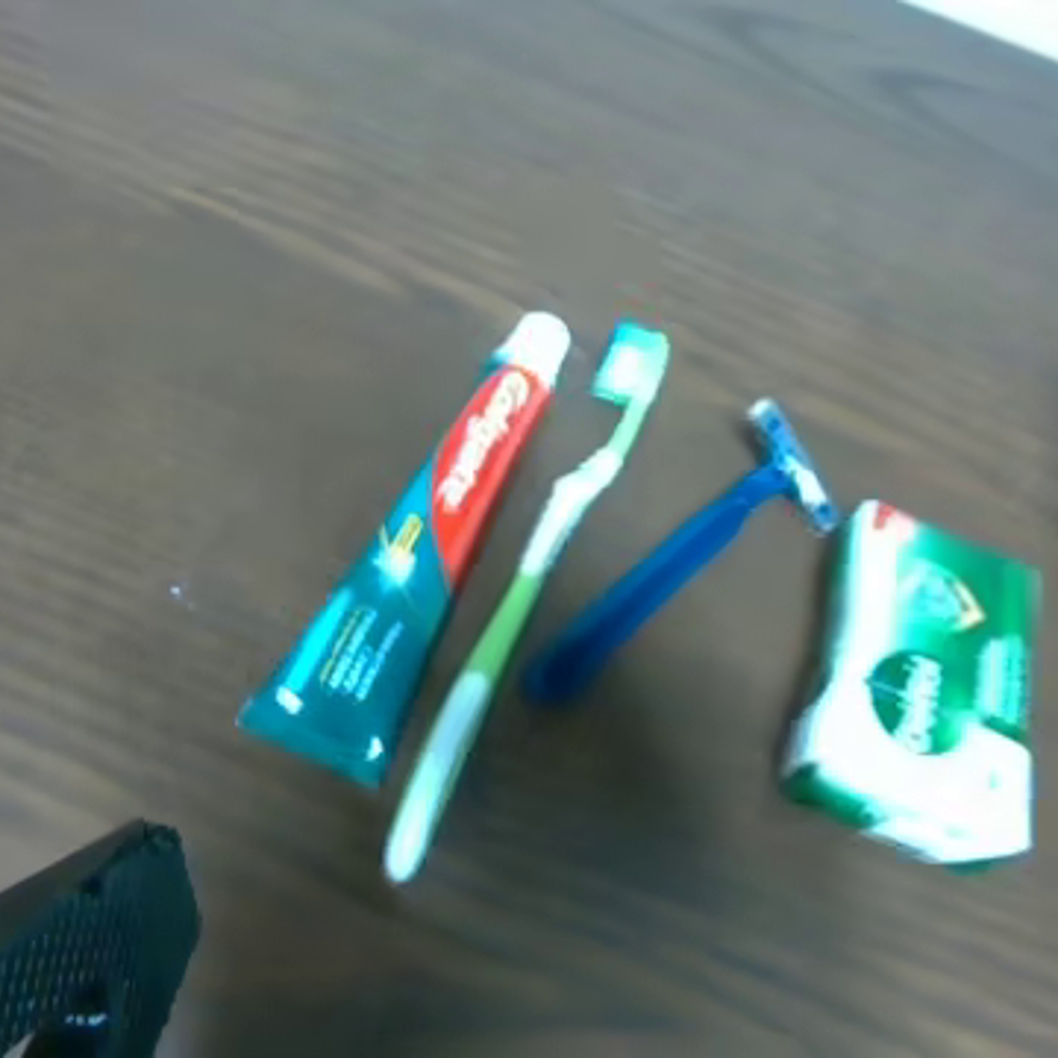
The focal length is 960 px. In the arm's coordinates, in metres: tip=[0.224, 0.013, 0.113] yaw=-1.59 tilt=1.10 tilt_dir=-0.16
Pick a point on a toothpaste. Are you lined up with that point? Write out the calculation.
Toothpaste: at (409, 559)
Spot straight below the gripper: (452, 1042)
Gap right in the image ≈ -0.024 m
Gap up in the image ≈ 0.103 m
Image right, in the arm's axes = (cos(yaw), sin(yaw)) = (cos(-1.59), sin(-1.59)) = (-0.019, -1.000)
Image up, in the arm's axes = (-sin(yaw), cos(yaw)) = (1.000, -0.019)
Move = gap right * image right + gap up * image up = -0.024 * (-0.019, -1.000) + 0.103 * (1.000, -0.019) = (0.103, 0.022) m
New position = tip + move = (0.224, 0.013) + (0.103, 0.022) = (0.327, 0.035) m
Distance to move = sqrt(0.103^2 + 0.022^2) = 0.105 m
Lined up (within 0.02 m)? 0.105 >= 0.02, so no
